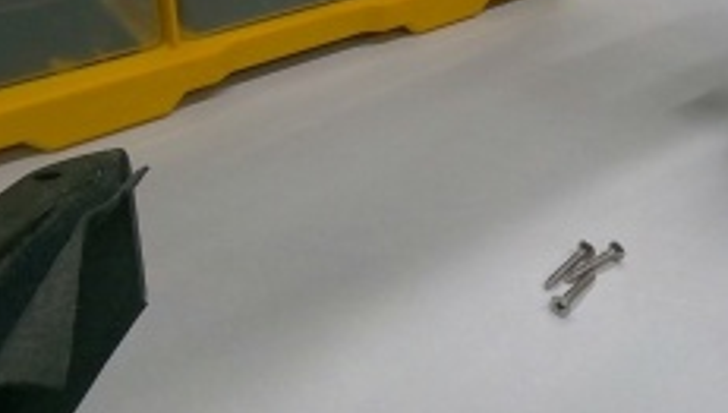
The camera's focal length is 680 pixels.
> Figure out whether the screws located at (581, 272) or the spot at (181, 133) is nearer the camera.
The screws located at (581, 272)
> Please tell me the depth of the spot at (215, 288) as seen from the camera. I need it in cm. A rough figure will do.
22 cm
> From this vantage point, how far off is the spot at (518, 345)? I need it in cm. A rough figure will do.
21 cm
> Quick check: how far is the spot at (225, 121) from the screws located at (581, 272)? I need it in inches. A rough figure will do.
6 in
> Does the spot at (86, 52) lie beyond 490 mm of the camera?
No
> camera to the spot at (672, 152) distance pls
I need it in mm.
293 mm
